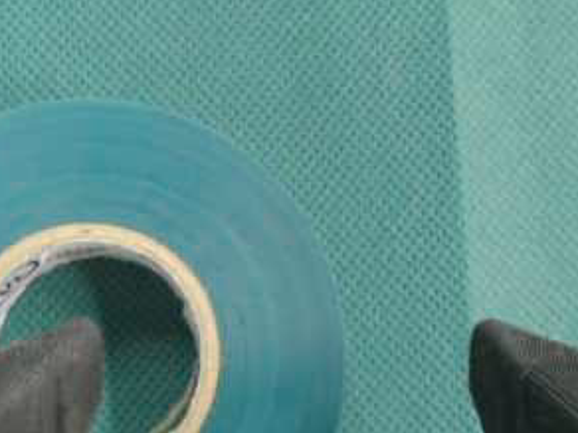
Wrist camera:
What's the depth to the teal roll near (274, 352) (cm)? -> 17.4 cm
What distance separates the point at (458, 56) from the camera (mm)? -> 200 mm
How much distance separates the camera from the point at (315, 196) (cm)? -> 19.5 cm
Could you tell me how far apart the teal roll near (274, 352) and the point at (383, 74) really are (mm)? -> 51 mm
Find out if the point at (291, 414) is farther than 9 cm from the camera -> yes
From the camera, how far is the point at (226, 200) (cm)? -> 17.7 cm
